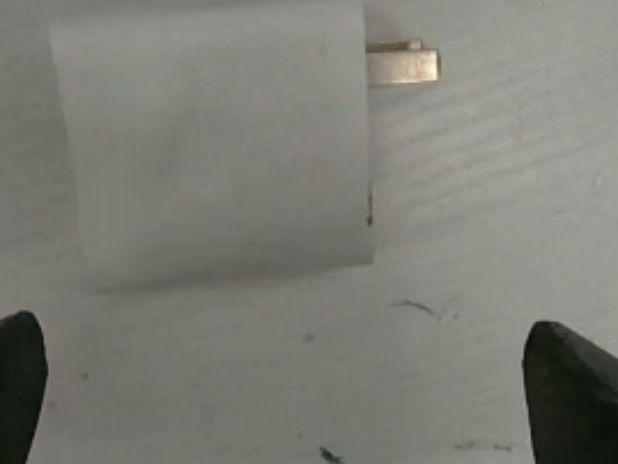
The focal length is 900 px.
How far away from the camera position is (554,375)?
0.132 metres

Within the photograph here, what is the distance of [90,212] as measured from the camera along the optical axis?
16.7 centimetres

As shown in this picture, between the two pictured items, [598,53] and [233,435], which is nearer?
[598,53]

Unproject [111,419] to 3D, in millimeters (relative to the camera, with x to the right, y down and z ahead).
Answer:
(-48, 45, 217)

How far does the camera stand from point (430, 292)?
217mm

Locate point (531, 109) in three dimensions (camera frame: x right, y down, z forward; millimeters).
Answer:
(51, -28, 204)

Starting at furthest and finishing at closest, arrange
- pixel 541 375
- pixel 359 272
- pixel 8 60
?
pixel 359 272
pixel 8 60
pixel 541 375

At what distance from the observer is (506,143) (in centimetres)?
20.6

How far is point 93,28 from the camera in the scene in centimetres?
15.7

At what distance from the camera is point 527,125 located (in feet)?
0.673

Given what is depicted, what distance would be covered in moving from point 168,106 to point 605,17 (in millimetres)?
101

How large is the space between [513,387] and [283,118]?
0.105 metres

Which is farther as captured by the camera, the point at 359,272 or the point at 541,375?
the point at 359,272

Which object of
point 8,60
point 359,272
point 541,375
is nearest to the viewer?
point 541,375

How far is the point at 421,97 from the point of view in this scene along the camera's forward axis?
0.200 metres

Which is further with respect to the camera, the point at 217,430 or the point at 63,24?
the point at 217,430

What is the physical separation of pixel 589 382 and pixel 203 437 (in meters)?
0.128

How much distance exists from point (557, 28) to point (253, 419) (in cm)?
11.7

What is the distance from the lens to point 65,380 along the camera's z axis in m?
0.212

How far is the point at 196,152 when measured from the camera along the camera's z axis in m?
0.165

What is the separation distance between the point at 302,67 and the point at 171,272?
46 millimetres

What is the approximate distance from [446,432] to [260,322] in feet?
0.192

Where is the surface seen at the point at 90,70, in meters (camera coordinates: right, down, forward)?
(-0.038, -0.028, 0.158)
